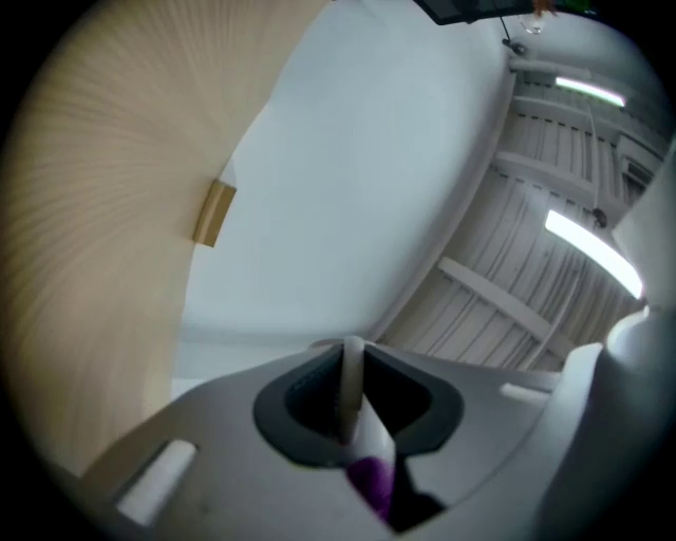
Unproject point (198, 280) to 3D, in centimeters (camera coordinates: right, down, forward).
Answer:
(-71.1, 5.8, 59.9)

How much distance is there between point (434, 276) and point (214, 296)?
6.539 ft

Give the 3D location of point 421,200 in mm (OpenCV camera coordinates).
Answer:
(607, -550, 1157)

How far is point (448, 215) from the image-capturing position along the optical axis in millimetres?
1475

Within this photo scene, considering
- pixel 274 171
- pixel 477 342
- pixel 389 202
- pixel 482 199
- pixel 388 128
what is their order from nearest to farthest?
1. pixel 274 171
2. pixel 388 128
3. pixel 389 202
4. pixel 477 342
5. pixel 482 199

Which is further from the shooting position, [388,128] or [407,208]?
[407,208]

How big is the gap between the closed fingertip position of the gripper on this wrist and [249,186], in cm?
72.2

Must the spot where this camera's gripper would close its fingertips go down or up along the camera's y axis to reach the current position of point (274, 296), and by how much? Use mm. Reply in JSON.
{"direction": "down", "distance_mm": 114}

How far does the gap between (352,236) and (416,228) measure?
2.195ft

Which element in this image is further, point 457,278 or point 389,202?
point 457,278

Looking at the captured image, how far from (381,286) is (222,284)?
4.018ft

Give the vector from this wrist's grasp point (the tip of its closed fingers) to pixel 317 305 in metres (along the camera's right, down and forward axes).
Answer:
(-0.218, 0.219, 1.016)

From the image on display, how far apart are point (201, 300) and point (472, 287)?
2.088m

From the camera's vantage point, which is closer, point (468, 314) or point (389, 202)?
point (389, 202)

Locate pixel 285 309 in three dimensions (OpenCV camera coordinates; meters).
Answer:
(-0.397, 0.266, 0.985)

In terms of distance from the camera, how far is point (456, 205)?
1.482 metres

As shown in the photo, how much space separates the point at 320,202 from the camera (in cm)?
76.8

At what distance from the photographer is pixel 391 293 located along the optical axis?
1.609 meters

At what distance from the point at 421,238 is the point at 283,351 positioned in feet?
5.063

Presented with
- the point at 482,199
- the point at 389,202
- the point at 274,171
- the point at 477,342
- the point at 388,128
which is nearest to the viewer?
the point at 274,171

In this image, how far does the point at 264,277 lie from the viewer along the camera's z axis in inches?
31.53

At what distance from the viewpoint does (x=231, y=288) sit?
28.45 inches

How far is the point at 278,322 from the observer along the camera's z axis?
100.5 cm

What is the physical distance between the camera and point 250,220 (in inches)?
24.76

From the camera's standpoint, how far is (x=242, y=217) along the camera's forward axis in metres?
0.600

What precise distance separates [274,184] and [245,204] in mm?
149

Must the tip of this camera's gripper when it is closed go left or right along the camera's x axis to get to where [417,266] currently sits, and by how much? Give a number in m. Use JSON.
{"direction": "right", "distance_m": 0.761}
